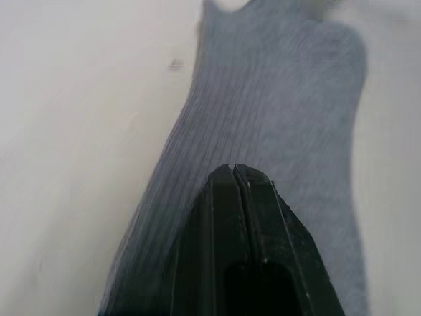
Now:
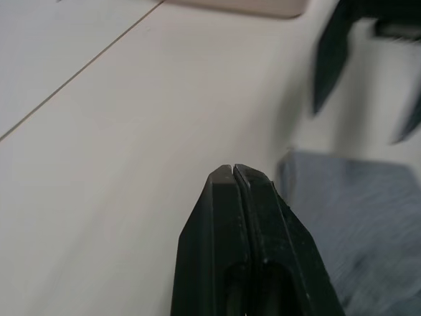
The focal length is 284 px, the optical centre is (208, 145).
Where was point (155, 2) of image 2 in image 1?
out of view
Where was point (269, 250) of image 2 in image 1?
on the gripper
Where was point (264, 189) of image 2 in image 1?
on the gripper
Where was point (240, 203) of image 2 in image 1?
on the gripper
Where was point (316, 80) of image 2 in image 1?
moved
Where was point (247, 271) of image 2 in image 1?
on the gripper
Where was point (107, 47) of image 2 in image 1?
out of view
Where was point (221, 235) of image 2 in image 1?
on the gripper
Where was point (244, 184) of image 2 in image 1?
on the gripper
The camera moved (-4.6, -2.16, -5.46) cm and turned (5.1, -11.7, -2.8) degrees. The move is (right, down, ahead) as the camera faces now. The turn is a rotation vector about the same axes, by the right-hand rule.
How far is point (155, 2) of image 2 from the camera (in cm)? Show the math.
In image 1: out of view, so can't triangulate
Depth ≈ 39.5 cm
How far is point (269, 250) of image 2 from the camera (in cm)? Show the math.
In image 1: it moves with the camera, so can't triangulate
Depth ≈ 5.7 cm
